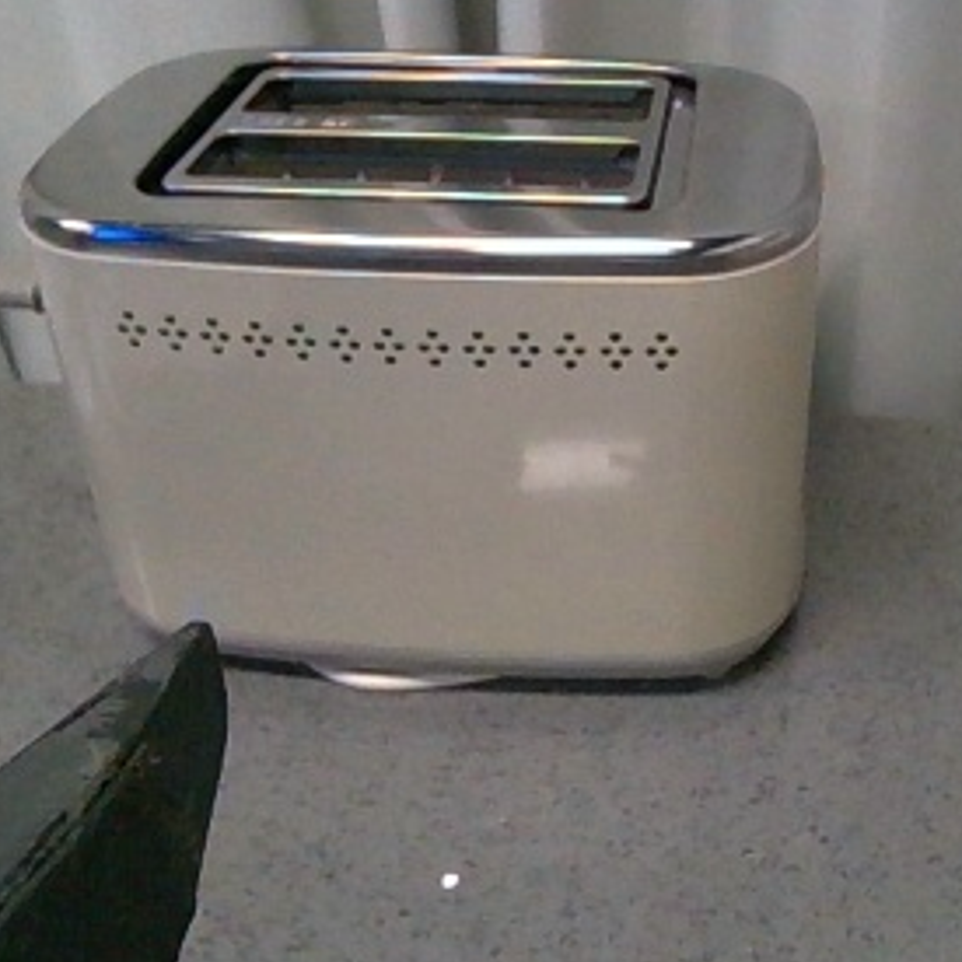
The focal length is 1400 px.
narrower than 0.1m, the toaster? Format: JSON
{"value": false}
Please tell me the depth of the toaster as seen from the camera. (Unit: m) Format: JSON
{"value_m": 0.413}
